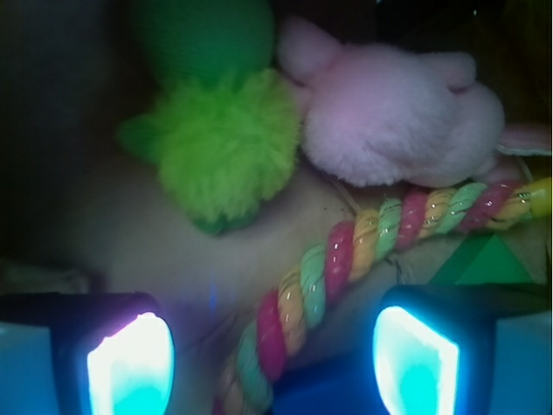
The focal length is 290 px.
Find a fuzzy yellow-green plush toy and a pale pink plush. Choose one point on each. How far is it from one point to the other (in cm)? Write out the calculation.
Fuzzy yellow-green plush toy: at (220, 142), depth ≈ 6.7 cm
Pale pink plush: at (393, 117), depth ≈ 7.0 cm
Offset across the image ≈ 4.3 cm
Depth offset = 7.0 − 6.7 = 0.3 cm
Total distance = √(offset across the image² + depth offset²) = √(4.3² + 0.3²) = 4.3 cm
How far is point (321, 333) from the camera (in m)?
0.10
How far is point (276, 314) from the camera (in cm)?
8.6
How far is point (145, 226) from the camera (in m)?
0.10
